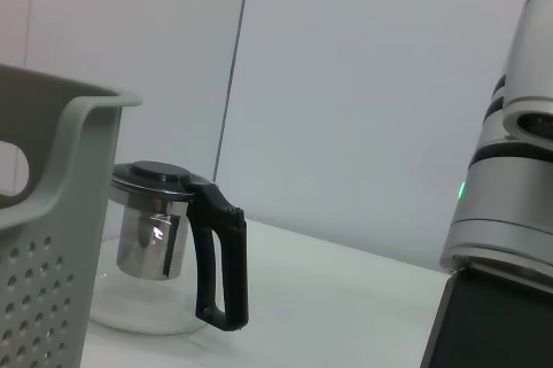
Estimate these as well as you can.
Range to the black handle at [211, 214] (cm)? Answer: About 51 cm.
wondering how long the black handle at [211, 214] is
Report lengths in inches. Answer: About 4 in.
